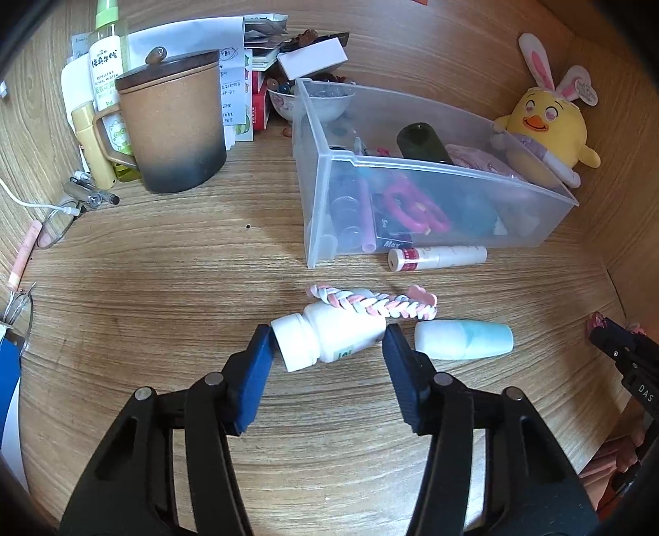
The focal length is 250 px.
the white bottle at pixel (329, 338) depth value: 0.101 meters.
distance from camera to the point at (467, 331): 0.125 meters.
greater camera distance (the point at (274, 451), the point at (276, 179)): The point at (276, 179).
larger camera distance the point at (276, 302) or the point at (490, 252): The point at (490, 252).
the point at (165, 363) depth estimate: 0.107 meters.
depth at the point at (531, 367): 0.126 meters.
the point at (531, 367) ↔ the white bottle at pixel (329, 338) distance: 0.151 meters.
